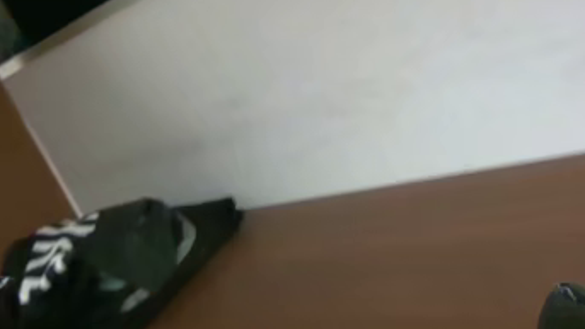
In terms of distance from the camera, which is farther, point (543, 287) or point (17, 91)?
point (17, 91)

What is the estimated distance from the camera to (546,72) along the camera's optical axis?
587mm

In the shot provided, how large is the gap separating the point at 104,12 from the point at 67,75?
0.555 ft

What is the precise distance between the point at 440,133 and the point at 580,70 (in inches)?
6.73

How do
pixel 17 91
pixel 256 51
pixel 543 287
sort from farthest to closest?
pixel 17 91, pixel 256 51, pixel 543 287

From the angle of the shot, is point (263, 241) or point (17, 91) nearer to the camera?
point (263, 241)

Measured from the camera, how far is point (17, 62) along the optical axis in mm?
1015

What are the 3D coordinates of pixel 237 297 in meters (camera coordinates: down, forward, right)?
(0.149, 0.646, -0.062)

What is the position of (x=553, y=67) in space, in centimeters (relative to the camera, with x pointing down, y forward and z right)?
(-10.3, 58.1, 27.6)

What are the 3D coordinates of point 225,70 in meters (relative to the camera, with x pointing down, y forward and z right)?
(-0.135, 0.781, -0.095)

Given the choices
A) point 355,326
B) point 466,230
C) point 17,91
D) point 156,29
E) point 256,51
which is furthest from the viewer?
point 17,91

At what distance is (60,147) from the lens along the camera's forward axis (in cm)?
106.0

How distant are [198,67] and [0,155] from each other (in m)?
0.52

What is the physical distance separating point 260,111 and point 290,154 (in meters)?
0.08

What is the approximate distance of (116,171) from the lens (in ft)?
3.32

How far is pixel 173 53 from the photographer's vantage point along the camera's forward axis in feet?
2.66

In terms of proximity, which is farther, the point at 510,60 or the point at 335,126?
the point at 335,126

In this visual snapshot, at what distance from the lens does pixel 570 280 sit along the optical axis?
444 millimetres

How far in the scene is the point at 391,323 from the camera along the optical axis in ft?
1.61

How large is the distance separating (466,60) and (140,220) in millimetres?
482

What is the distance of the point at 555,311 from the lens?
0.09m

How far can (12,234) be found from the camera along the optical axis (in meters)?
1.06

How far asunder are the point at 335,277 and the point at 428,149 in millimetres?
212
